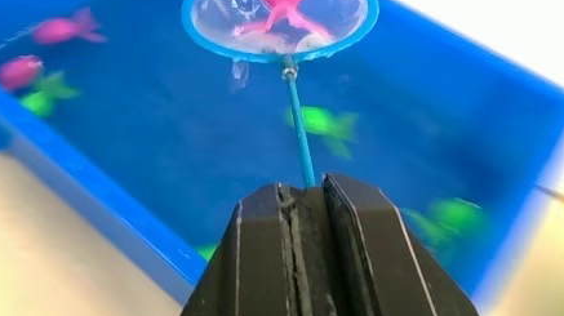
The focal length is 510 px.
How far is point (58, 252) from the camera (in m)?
0.252
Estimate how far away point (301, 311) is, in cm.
6.2
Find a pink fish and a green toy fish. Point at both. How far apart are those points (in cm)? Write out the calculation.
Pink fish: pixel (57, 30), depth ~ 29.9 cm
Green toy fish: pixel (334, 129), depth ~ 28.4 cm
Difference in the image plane ~ 17.4 cm
Depth difference = 29.9 - 28.4 = 1.5 cm
Straight-line distance = sqrt(difference in the image plane**2 + depth difference**2) = sqrt(17.4**2 + 1.5**2) = 17.5 cm
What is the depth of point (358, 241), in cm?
6.8
